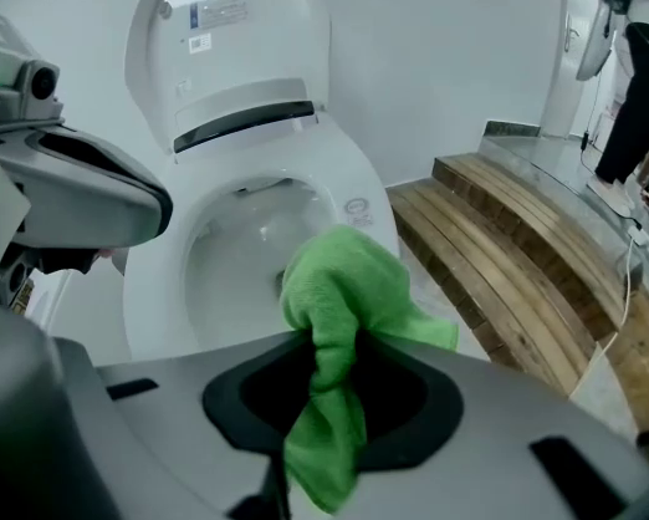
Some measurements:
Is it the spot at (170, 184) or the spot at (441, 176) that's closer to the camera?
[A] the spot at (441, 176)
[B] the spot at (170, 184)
[B] the spot at (170, 184)
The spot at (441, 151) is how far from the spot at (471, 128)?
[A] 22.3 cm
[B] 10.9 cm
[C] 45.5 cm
[A] 22.3 cm
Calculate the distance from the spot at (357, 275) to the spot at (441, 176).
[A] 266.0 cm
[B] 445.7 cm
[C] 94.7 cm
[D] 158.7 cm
[C] 94.7 cm
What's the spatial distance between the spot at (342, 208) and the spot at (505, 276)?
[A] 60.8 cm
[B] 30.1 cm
[A] 60.8 cm
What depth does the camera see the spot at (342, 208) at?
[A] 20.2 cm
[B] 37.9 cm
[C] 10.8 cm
[A] 20.2 cm
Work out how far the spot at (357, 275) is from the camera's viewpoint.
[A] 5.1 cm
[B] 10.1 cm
[B] 10.1 cm
